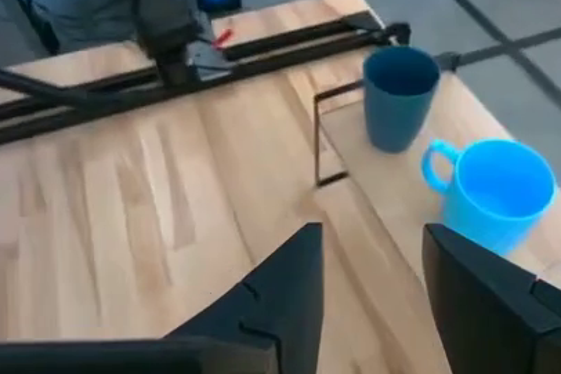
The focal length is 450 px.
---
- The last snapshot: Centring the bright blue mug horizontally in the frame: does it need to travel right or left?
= left
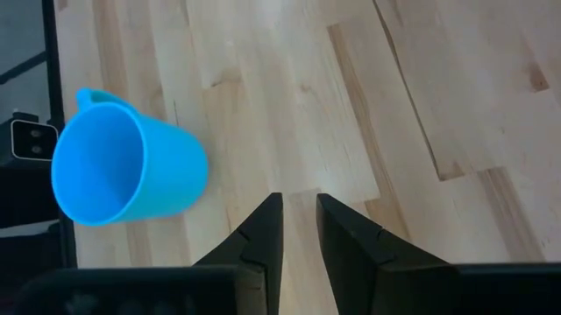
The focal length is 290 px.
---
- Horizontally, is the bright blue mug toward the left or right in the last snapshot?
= left
